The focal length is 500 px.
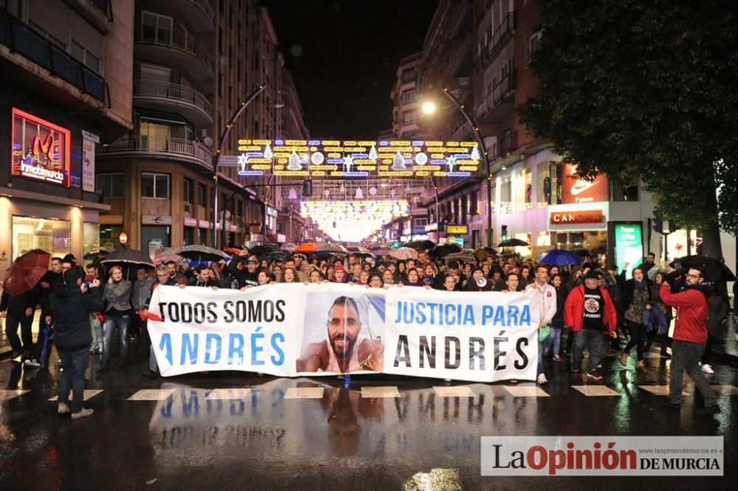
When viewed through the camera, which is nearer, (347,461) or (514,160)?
(347,461)

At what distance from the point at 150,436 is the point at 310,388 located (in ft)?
8.36

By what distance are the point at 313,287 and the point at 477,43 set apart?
37.9m

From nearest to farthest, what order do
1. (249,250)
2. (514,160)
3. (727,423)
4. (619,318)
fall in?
(727,423)
(619,318)
(249,250)
(514,160)

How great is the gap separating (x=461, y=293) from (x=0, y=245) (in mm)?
15895

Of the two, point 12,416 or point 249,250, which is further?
point 249,250

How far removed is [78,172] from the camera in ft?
70.7

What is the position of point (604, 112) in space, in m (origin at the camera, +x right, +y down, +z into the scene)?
(6.33, -3.58, 13.38)

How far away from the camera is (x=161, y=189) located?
33.5 m

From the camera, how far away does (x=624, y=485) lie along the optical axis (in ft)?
14.7

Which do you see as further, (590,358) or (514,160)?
(514,160)

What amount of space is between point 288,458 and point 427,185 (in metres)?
60.5

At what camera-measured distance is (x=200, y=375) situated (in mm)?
8438

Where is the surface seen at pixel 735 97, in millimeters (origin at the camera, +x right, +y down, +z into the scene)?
(7901, -3191, 10750)

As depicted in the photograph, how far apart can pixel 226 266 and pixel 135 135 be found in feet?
75.9

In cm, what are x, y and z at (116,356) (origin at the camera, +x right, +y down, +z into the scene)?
(-515, 226, 1016)

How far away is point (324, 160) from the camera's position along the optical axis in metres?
31.7

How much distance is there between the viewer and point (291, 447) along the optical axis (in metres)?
5.30

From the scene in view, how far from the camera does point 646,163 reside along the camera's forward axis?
42.1ft

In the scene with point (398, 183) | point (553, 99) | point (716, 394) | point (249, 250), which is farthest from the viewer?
point (398, 183)

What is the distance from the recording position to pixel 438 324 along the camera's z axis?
8.16 m

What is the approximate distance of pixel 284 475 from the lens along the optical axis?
461 centimetres

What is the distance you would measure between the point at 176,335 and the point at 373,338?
3.28 meters
